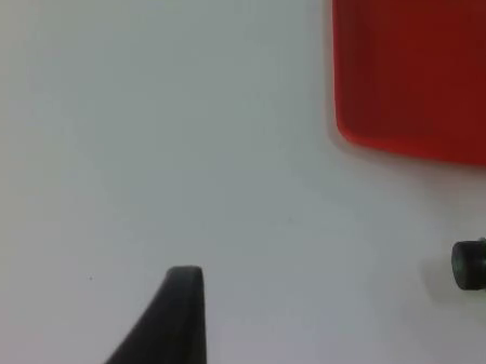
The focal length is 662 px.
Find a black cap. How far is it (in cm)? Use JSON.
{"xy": [473, 265], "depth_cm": 39.5}
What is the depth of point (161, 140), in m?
0.509
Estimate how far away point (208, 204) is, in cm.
47.1
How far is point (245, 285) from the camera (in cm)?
43.0
